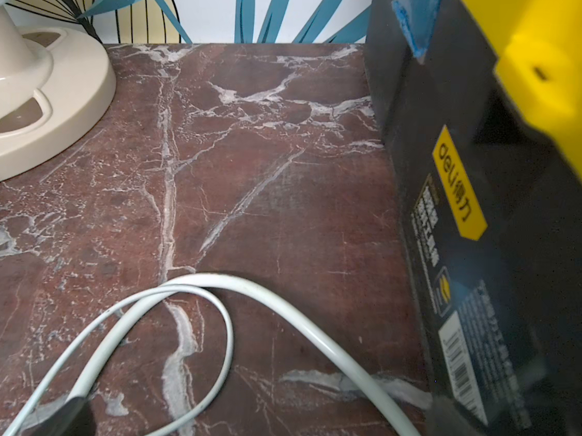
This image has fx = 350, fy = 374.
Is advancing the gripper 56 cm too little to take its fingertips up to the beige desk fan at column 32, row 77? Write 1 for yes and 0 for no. 0
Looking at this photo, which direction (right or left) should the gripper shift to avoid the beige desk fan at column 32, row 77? right
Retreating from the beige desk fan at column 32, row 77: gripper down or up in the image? down
